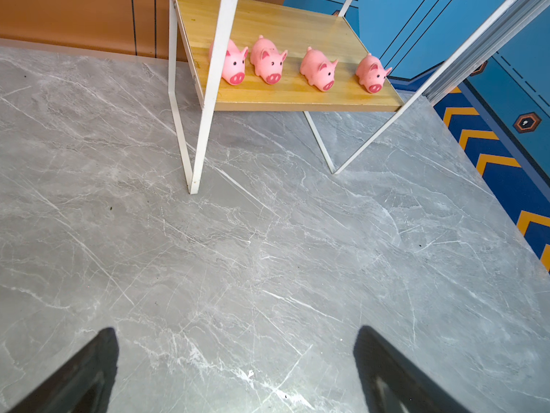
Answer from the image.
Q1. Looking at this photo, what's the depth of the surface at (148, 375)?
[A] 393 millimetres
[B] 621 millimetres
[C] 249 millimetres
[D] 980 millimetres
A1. [C]

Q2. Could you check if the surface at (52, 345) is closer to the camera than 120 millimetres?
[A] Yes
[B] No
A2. [B]

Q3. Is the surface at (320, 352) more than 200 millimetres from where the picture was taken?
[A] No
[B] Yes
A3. [B]

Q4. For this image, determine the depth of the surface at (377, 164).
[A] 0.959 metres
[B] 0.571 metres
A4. [B]

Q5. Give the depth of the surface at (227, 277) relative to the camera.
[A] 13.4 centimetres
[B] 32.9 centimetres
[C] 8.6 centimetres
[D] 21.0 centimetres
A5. [B]

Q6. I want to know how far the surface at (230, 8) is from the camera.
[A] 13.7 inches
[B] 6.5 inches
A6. [B]

